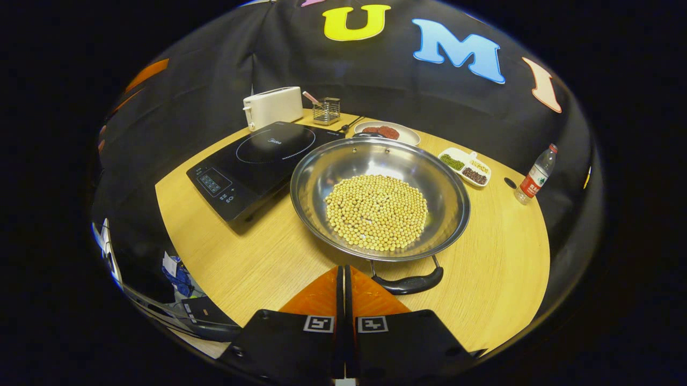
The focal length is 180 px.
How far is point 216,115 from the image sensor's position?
0.813 meters

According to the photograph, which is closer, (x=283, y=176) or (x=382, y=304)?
(x=382, y=304)

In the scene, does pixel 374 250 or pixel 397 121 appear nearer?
pixel 374 250

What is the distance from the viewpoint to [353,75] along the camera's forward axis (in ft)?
1.882

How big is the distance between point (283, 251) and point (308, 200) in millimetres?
95

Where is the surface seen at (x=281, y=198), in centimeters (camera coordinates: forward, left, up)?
(30.6, 11.9, -0.2)

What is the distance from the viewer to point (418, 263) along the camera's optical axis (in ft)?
0.718

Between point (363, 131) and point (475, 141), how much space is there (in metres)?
0.456

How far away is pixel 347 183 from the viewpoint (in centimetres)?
31.7

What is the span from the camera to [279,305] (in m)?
0.168

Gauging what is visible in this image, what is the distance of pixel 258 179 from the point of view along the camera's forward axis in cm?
26.9

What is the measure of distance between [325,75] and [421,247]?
0.860 meters

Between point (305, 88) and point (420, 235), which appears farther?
point (305, 88)

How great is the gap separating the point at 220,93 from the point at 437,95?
123.7 centimetres

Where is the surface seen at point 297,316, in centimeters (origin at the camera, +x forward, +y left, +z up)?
(6.5, 2.4, -6.8)

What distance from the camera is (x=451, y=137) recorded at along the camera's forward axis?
0.561 meters

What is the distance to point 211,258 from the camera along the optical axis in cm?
20.1

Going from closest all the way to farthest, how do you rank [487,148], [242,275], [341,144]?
[242,275], [341,144], [487,148]

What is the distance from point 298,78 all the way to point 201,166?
27.96 inches

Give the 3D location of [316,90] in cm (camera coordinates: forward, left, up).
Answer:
(69.5, 14.0, 59.8)

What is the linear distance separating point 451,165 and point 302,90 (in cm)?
78.6

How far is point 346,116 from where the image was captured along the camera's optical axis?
688mm

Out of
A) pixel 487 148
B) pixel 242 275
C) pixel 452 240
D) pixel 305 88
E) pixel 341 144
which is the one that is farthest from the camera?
pixel 305 88
